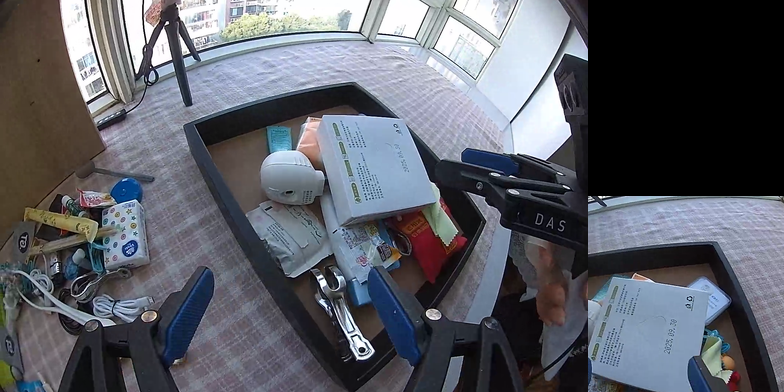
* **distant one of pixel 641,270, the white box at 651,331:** pixel 641,270
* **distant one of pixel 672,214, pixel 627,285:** pixel 672,214
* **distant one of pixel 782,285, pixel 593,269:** pixel 782,285
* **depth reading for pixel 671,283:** 0.332 m
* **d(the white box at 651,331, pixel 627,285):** 0.062 m
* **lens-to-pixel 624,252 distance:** 0.312 m
